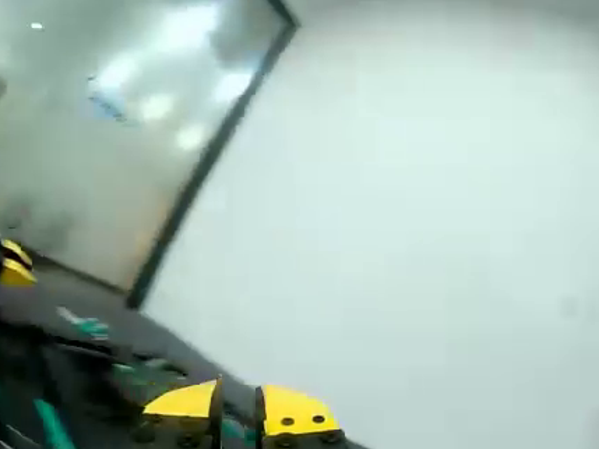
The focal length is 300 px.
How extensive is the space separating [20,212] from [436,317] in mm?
1073

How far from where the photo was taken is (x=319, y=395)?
22.58 inches

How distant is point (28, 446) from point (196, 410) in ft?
0.535

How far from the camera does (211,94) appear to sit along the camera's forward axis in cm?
105.3

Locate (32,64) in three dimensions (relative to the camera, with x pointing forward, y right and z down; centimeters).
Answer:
(47.4, -69.1, -48.3)

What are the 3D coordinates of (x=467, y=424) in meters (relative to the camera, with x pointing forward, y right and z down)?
(0.422, 0.364, 0.376)

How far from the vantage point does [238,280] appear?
79.9 cm

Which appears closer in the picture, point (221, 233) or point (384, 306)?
point (384, 306)

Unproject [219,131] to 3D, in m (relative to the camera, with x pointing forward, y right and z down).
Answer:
(1.117, -0.305, -0.378)

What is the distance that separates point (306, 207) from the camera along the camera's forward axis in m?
0.822

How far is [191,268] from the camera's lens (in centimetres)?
88.9

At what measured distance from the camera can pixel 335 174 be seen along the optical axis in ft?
2.730

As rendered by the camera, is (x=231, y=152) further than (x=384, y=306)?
Yes

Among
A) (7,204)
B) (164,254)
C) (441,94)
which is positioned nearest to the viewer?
(7,204)

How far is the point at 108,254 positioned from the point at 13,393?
799mm

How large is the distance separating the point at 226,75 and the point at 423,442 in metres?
1.355

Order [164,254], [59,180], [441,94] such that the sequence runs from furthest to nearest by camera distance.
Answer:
1. [164,254]
2. [441,94]
3. [59,180]

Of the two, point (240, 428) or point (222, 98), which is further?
point (222, 98)

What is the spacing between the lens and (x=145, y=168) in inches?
34.78

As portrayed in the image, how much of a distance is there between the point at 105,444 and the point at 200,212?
2.927 ft

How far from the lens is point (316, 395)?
0.576 m

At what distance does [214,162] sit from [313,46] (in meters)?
0.741

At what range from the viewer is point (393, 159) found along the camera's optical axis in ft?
2.546
